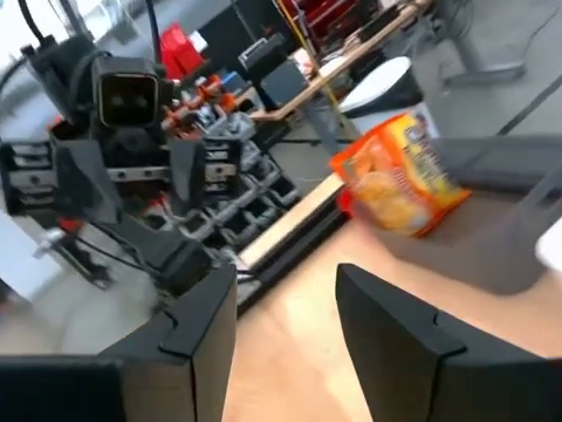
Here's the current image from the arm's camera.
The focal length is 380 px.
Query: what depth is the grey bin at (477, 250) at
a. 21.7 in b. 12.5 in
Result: b
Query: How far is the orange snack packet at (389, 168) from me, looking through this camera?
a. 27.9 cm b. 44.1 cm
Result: b
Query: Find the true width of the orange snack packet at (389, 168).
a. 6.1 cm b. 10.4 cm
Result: b
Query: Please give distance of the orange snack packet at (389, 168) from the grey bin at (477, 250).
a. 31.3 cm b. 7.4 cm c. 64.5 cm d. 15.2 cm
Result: d
